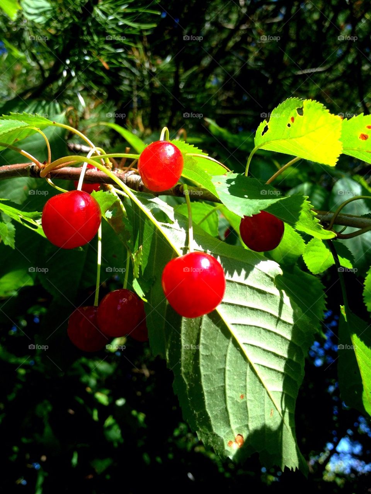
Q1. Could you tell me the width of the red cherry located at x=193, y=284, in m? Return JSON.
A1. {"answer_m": 0.017}

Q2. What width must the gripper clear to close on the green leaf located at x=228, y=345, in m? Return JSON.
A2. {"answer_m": 0.043}

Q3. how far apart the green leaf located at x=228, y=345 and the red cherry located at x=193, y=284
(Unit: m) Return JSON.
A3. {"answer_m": 0.034}

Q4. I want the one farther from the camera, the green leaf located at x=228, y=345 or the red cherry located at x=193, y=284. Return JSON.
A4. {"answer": "green leaf"}

